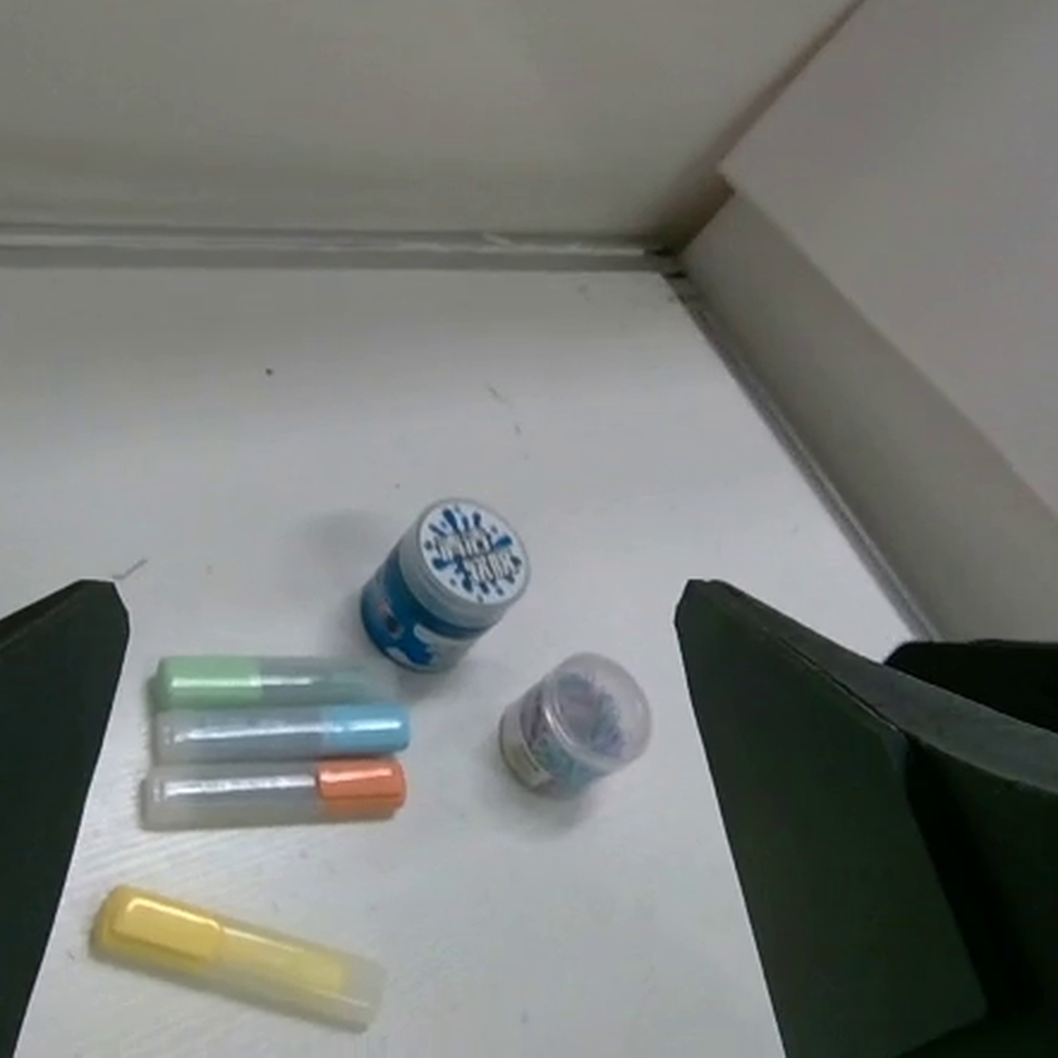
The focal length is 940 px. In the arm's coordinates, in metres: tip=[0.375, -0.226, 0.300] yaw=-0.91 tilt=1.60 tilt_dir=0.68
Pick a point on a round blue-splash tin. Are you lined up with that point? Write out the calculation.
Round blue-splash tin: pixel (453, 578)
Going straight down, the gripper lands at: (105, 996)
Gap right in the image ≈ 0.111 m
Gap up in the image ≈ 0.176 m
Image right, in the arm's axes = (cos(yaw), sin(yaw)) = (cos(-0.91), sin(-0.91)) = (0.614, -0.790)
Image up, in the arm's axes = (-sin(yaw), cos(yaw)) = (0.790, 0.614)
Move = gap right × image right + gap up × image up = 0.111 × (0.614, -0.790) + 0.176 × (0.790, 0.614) = (0.207, 0.020) m
Goal = tip + move = (0.375, -0.226) + (0.207, 0.020) = (0.582, -0.206) m
Length of the move = √(0.207² + 0.020²) = 0.208 m
Lined up (within 0.02 m)? 0.208 ≥ 0.02, so no
